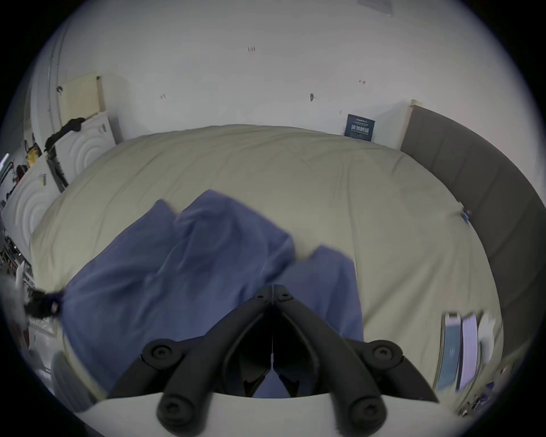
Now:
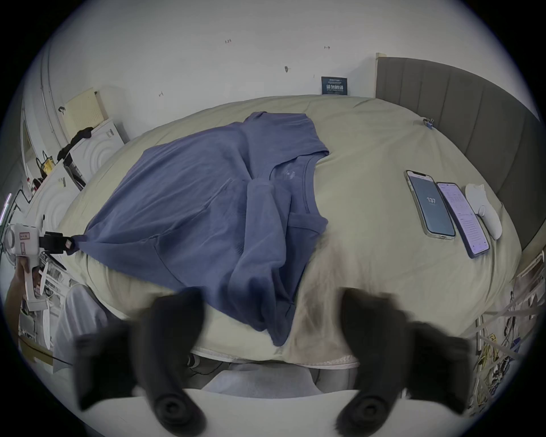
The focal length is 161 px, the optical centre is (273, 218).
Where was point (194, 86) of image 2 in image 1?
[201, 95]
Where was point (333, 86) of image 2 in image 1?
[359, 127]
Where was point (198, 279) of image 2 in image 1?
out of view
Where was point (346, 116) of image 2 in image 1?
[393, 202]
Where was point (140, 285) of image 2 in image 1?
out of view
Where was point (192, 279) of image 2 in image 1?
out of view
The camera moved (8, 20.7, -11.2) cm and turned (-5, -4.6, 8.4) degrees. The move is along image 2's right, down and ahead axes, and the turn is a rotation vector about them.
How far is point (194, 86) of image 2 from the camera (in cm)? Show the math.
In image 1: (201, 95)
Lens distortion: too large to triangulate
Depth: about 82.5 cm
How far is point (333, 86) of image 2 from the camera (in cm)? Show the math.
In image 1: (359, 127)
Lens distortion: too large to triangulate
Depth: about 79.0 cm
